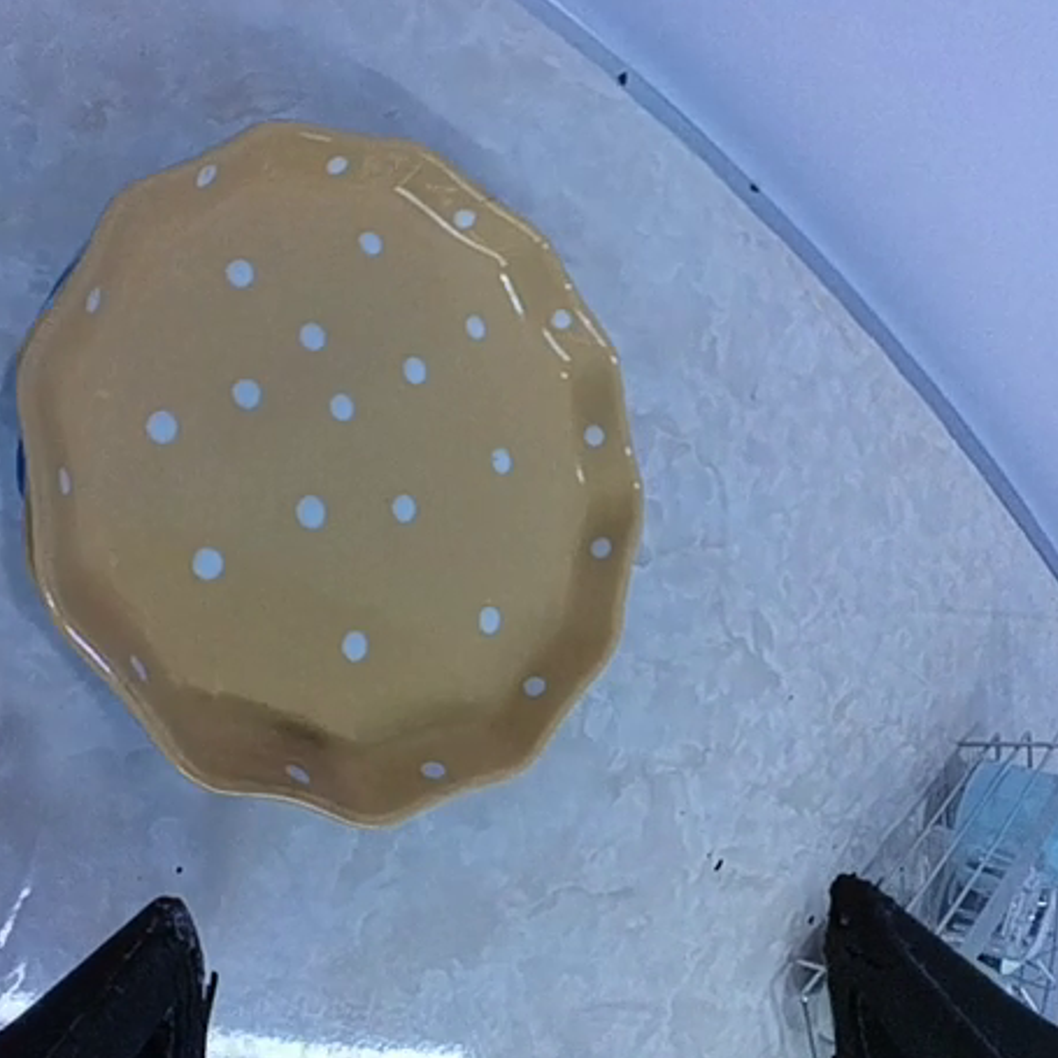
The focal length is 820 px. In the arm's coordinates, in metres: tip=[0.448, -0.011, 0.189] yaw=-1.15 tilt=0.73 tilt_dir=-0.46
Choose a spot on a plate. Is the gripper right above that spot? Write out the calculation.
Plate: at (331, 491)
Where the gripper would land: (236, 740)
Offset right in the picture ≈ 0.034 m
Offset up in the picture ≈ 0.061 m
Picture right, in the arm's axes = (cos(yaw), sin(yaw)) = (cos(-1.15), sin(-1.15)) = (0.408, -0.913)
Picture up, in the arm's axes = (-sin(yaw), cos(yaw)) = (0.913, 0.408)
Move = offset right × picture right + offset up × picture up = 0.034 × (0.408, -0.913) + 0.061 × (0.913, 0.408) = (0.070, -0.006) m
Goal = tip + move = (0.448, -0.011) + (0.070, -0.006) = (0.518, -0.017) m
Distance to move = √(0.070² + (-0.006)²) = 0.070 m
Lined up (within 0.02 m)? 0.070 ≥ 0.02, so no
